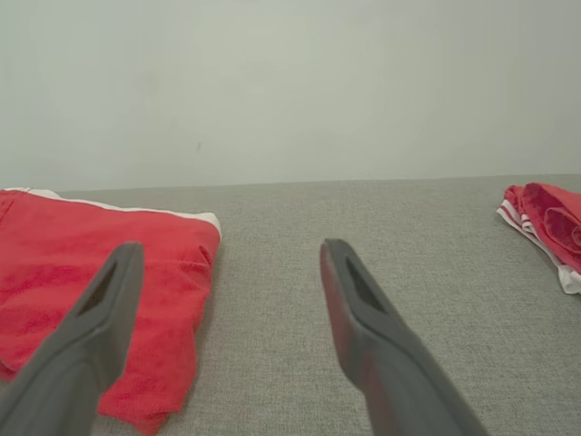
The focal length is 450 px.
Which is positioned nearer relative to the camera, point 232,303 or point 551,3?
point 232,303

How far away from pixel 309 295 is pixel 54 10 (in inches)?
19.80

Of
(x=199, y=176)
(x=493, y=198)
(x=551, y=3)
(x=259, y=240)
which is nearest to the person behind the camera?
(x=259, y=240)

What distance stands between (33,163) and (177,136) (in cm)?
23.0

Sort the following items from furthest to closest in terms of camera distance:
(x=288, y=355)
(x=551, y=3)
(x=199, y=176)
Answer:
(x=199, y=176) > (x=551, y=3) > (x=288, y=355)

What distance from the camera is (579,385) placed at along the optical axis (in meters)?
0.23

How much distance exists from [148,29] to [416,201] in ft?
1.26

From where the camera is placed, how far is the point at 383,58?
54.1 centimetres

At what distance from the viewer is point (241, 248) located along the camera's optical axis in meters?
0.33

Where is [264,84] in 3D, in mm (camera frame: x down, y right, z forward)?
(-168, -33, 559)

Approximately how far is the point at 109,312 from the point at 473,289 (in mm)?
253

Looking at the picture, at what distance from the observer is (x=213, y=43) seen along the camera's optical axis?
0.54m

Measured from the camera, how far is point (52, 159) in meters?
0.62

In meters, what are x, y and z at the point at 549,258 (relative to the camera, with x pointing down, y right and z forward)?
(0.027, 0.171, 0.313)

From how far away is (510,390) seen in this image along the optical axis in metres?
0.22

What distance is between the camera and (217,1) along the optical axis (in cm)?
51.8

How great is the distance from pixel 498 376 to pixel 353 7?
0.43 m

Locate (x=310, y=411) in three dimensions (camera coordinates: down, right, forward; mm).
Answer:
(91, 9, 214)

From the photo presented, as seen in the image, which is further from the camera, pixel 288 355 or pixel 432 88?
pixel 432 88

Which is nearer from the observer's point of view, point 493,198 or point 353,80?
point 493,198

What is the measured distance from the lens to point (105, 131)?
596 mm

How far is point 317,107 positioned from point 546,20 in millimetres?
270

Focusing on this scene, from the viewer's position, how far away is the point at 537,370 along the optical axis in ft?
0.76
